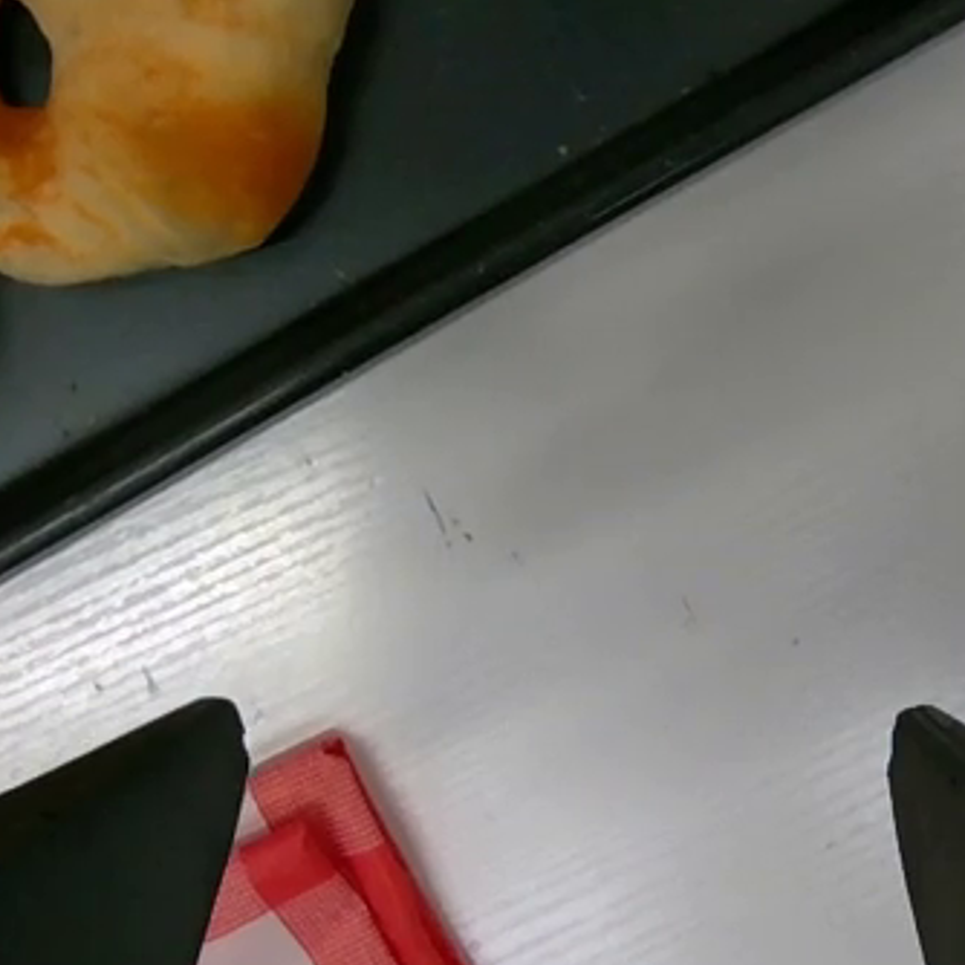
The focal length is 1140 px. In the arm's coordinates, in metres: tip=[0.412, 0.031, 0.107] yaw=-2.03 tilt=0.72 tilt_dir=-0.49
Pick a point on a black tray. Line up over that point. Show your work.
Black tray: at (559, 56)
Where the gripper would land: (571, 609)
Offset right in the image ≈ -0.002 m
Offset up in the image ≈ 0.108 m
Image right, in the arm's axes = (cos(yaw), sin(yaw)) = (cos(-2.03), sin(-2.03)) = (-0.443, -0.896)
Image up, in the arm's axes = (-sin(yaw), cos(yaw)) = (0.896, -0.443)
Move = offset right × image right + offset up × image up = -0.002 × (-0.443, -0.896) + 0.108 × (0.896, -0.443) = (0.098, -0.046) m
Target = tip + move = (0.412, 0.031) + (0.098, -0.046) = (0.510, -0.015) m
Length of the move = √(0.098² + (-0.046)²) = 0.108 m
Lined up already (within 0.02 m)? 0.108 ≥ 0.02, so no
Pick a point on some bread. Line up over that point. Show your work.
Bread: at (192, 15)
Where the gripper would land: (571, 609)
Offset right in the image ≈ -0.061 m
Offset up in the image ≈ 0.105 m
Image right, in the arm's axes = (cos(yaw), sin(yaw)) = (cos(-2.03), sin(-2.03)) = (-0.443, -0.896)
Image up, in the arm's axes = (-sin(yaw), cos(yaw)) = (0.896, -0.443)
Move = offset right × image right + offset up × image up = -0.061 × (-0.443, -0.896) + 0.105 × (0.896, -0.443) = (0.121, 0.008) m
Target = tip + move = (0.412, 0.031) + (0.121, 0.008) = (0.533, 0.039) m
Length of the move = √(0.121² + 0.008²) = 0.121 m
Lined up already (within 0.02 m)? 0.121 ≥ 0.02, so no
